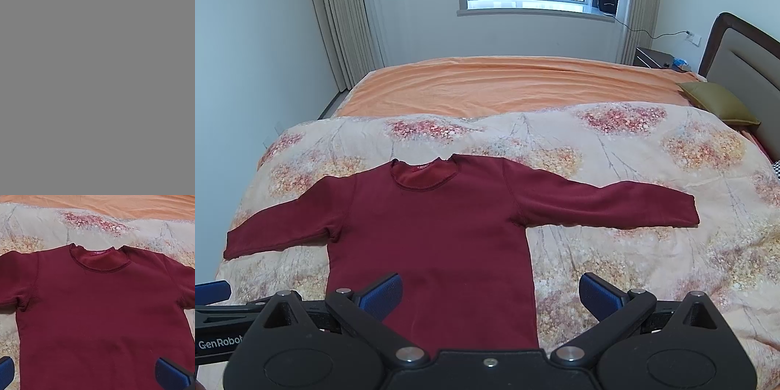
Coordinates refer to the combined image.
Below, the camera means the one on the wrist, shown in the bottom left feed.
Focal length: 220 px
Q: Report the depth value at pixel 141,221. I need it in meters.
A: 0.791 m
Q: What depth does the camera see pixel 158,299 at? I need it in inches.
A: 21.0 in
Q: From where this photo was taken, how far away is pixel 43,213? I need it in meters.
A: 0.675 m
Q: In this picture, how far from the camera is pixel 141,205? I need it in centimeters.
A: 107.7 cm
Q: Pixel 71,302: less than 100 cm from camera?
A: Yes
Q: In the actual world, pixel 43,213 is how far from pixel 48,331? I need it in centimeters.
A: 40.5 cm
